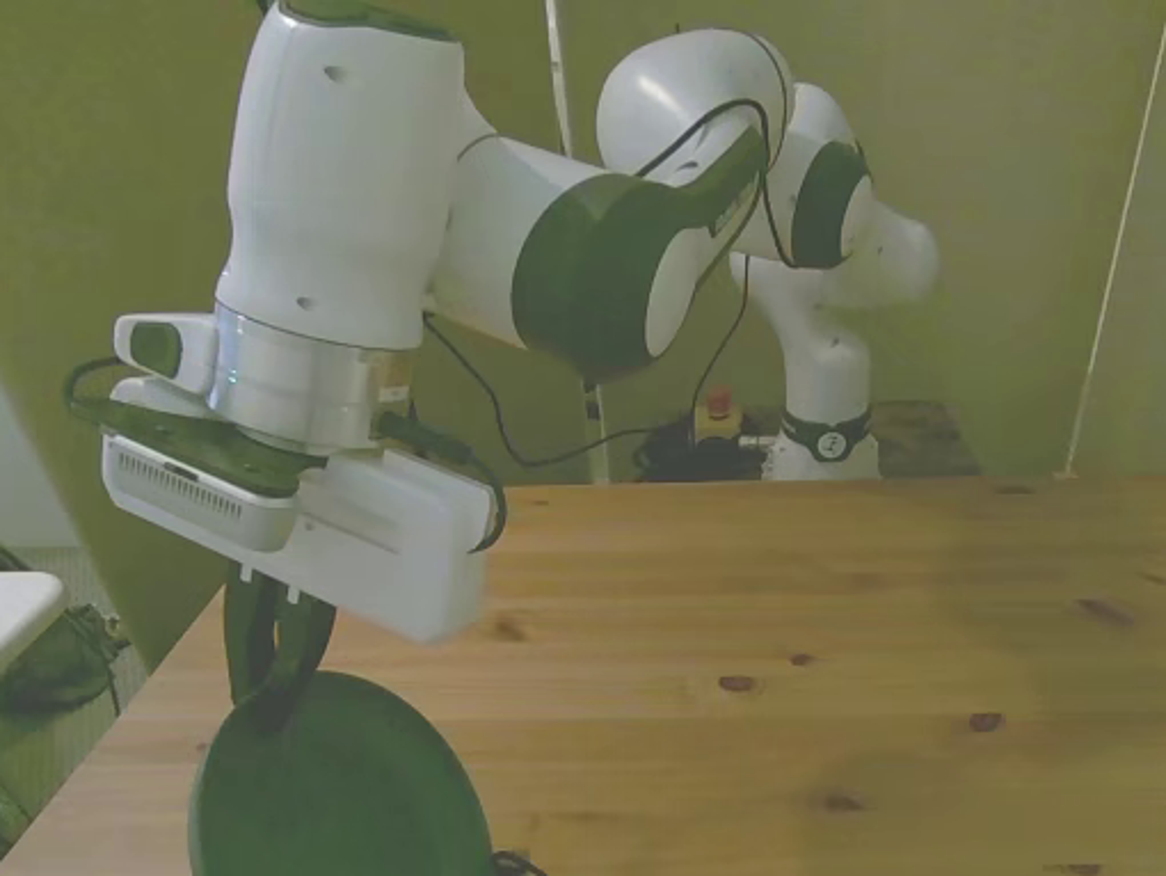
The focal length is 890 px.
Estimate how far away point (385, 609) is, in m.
0.407
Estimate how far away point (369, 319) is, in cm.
37.2
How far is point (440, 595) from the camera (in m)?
0.397
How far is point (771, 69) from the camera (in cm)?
63.8
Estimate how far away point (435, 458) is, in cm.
39.8
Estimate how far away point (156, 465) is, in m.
0.429
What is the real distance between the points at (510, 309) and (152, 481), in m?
0.195
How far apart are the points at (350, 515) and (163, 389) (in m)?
0.103
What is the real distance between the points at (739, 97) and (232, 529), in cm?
40.7
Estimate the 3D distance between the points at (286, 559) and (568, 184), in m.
0.217
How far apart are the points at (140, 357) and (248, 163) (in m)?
0.111
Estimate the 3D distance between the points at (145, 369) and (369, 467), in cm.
11.2
